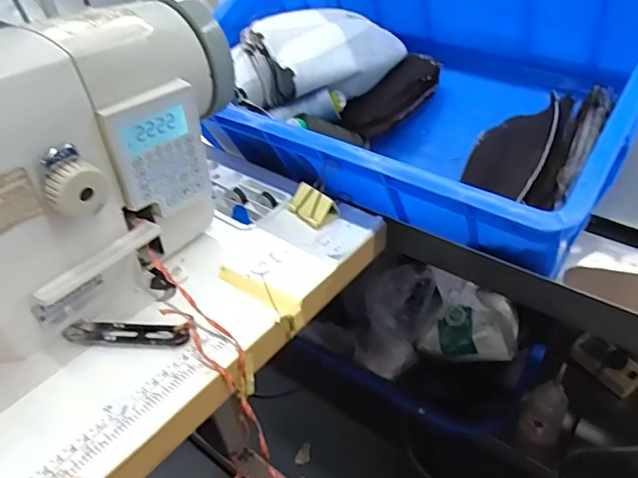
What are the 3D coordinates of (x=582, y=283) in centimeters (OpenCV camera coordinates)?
(29.8, 5.1, 56.9)

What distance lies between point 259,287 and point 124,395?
147 mm

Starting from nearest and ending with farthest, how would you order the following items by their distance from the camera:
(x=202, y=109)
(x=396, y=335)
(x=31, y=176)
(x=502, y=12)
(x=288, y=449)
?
(x=31, y=176), (x=202, y=109), (x=502, y=12), (x=396, y=335), (x=288, y=449)

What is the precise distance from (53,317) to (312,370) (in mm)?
828

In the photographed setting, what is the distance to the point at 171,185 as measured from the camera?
455mm

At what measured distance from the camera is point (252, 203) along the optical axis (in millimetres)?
584

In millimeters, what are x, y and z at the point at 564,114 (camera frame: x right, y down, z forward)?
(268, -137, 553)

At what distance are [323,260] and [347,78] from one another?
0.294 m

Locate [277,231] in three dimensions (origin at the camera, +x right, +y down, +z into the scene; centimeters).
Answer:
(-4.3, -0.8, 54.2)

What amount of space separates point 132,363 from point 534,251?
379 millimetres

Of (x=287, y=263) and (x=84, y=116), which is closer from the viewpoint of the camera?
(x=84, y=116)

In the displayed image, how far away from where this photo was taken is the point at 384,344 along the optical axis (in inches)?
30.84

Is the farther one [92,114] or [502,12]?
[502,12]

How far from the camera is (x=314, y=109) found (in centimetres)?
66.5

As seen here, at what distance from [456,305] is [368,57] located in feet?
1.293

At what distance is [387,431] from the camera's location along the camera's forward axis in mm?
1127

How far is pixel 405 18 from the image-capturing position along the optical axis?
0.793 metres

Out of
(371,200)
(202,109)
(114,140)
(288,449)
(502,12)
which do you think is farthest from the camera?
(288,449)

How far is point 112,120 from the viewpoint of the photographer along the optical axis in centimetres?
39.5

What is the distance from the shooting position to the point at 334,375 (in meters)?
1.181

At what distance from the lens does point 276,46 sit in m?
0.647

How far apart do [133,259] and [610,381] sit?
2.718 feet

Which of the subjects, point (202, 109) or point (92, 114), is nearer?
point (92, 114)
